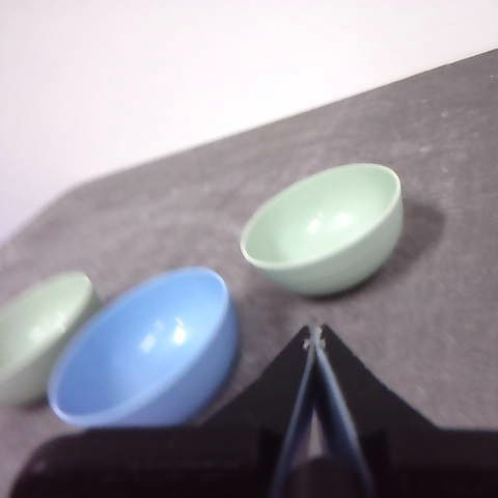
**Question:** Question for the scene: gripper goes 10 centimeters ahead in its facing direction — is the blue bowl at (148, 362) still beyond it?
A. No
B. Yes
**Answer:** B. Yes

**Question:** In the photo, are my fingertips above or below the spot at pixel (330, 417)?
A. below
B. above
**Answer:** B. above

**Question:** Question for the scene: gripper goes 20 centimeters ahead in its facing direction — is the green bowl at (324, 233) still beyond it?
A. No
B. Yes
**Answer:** B. Yes

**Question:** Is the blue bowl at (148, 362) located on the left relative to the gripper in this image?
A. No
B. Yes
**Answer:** B. Yes

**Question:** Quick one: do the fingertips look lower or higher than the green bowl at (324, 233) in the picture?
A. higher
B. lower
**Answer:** B. lower

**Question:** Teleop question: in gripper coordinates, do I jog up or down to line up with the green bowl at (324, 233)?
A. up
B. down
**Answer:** B. down

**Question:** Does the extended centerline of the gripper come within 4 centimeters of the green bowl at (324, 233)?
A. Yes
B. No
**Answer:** B. No

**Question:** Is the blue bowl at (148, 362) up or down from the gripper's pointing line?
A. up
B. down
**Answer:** B. down

